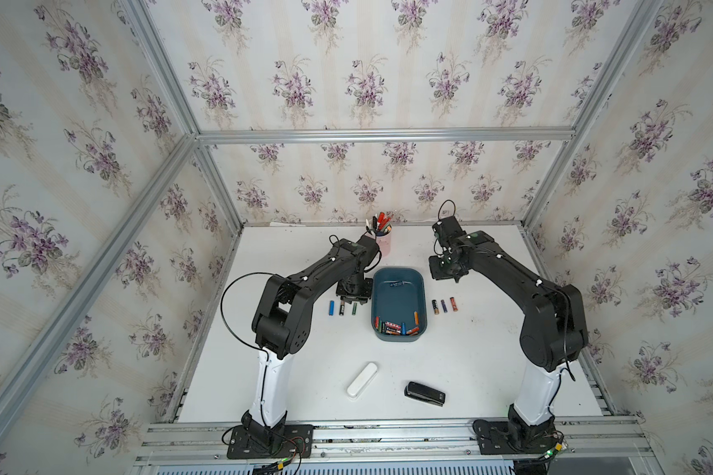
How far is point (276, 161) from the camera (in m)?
1.057
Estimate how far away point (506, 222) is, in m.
1.279
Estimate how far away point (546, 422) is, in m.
0.642
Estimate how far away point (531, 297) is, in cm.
51.6
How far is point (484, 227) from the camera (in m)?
1.236
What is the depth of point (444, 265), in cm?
80.4
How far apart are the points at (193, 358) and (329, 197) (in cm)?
70.1
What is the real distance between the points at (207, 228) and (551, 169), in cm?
123.1
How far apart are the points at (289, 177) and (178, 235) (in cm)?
41.0
